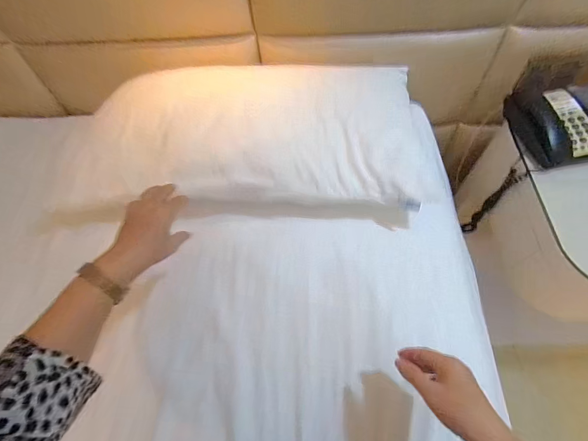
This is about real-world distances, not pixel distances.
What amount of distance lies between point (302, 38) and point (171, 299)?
742 mm

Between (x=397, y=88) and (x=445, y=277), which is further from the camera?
(x=397, y=88)

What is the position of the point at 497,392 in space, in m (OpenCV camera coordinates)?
(0.361, 0.304, 0.515)

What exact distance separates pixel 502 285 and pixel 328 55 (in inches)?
38.47

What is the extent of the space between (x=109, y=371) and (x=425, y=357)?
52.7 cm

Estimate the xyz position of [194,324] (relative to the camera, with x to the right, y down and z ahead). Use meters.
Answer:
(-0.191, 0.200, 0.580)

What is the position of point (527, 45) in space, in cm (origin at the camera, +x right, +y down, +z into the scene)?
(61.9, -46.2, 78.0)

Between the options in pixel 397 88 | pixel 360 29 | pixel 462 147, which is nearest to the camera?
pixel 397 88

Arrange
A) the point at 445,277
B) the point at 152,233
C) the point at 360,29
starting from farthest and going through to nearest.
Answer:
the point at 360,29
the point at 445,277
the point at 152,233

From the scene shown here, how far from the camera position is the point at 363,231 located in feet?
2.093

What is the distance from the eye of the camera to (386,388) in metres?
0.506

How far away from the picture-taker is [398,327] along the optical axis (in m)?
0.549

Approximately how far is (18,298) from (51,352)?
46.3 centimetres

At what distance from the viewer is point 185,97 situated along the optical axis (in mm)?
607

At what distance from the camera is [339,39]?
845mm

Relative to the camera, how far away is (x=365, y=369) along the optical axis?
52.4cm

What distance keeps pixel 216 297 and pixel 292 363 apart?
0.641 ft

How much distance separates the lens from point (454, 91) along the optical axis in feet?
2.890

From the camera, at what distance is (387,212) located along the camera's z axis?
0.652 m

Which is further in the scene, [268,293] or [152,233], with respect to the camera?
[268,293]

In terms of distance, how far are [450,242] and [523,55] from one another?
60.0cm

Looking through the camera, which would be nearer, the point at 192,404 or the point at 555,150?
the point at 192,404

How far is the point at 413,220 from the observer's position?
2.129ft
